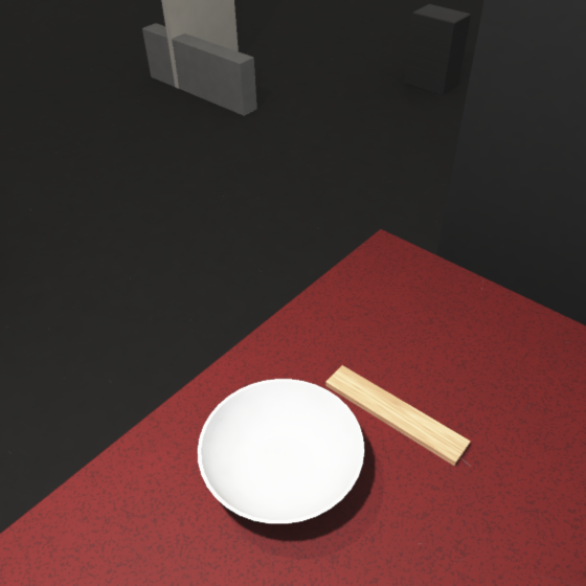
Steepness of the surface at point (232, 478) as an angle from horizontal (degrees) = 37
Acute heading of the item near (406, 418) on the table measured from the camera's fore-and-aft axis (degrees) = 50
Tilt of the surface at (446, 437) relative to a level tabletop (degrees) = 0
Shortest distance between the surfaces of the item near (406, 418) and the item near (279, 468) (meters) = 0.047
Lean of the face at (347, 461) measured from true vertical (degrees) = 38
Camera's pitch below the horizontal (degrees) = 43
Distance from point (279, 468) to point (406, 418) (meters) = 0.151
